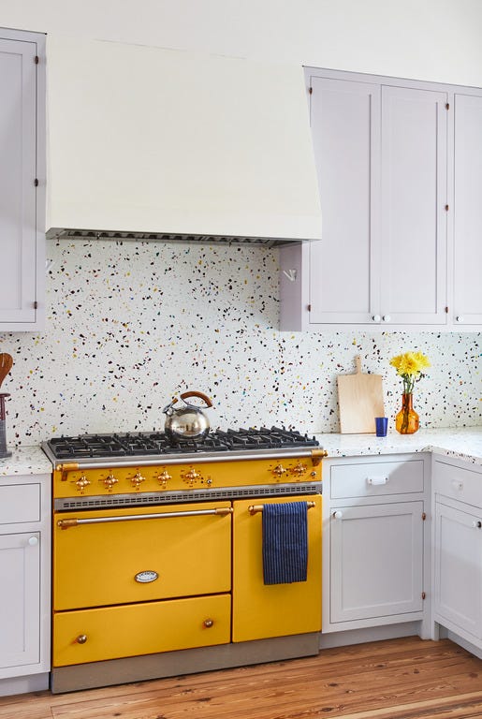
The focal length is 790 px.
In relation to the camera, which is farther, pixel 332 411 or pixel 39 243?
pixel 332 411

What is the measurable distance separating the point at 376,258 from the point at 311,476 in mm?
1052

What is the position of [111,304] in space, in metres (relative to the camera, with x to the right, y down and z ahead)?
(-0.58, -0.25, 3.55)

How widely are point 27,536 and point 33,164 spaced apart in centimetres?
144

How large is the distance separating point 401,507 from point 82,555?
1.42m

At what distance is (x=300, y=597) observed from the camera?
10.8 ft

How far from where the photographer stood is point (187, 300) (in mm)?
3670

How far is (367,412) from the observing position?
3.94m

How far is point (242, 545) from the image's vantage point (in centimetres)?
320

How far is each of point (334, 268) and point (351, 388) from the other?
0.69m

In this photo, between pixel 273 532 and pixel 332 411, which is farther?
pixel 332 411

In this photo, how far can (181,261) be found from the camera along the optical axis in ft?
12.0

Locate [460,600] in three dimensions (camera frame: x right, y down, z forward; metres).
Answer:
(0.93, 1.02, 3.34)

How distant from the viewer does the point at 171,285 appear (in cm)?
364

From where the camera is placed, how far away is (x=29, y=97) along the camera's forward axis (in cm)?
311

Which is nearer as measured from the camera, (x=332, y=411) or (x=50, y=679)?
(x=50, y=679)

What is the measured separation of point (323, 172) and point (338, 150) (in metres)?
0.13

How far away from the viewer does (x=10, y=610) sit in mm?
2924

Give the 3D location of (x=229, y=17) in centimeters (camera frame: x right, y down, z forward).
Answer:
(-5, -158, 365)

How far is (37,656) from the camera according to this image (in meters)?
2.97

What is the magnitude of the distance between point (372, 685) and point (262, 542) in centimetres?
70
